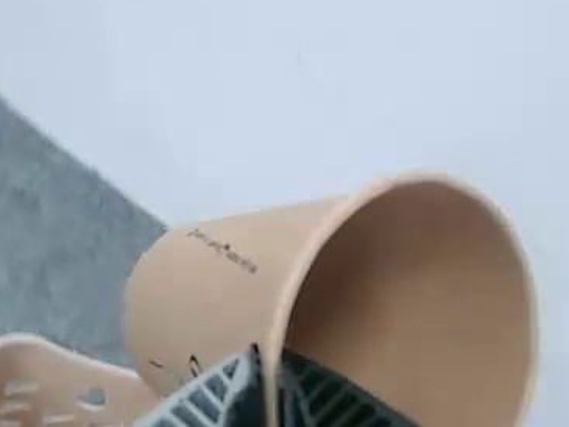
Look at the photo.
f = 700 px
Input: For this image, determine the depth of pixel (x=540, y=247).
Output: roughly 0.424 meters
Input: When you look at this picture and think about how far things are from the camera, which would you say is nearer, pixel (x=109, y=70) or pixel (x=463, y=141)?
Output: pixel (x=463, y=141)
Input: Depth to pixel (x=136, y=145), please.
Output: roughly 0.501 meters
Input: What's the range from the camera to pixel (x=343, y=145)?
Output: roughly 0.450 meters
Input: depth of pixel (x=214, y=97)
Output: roughly 0.473 meters
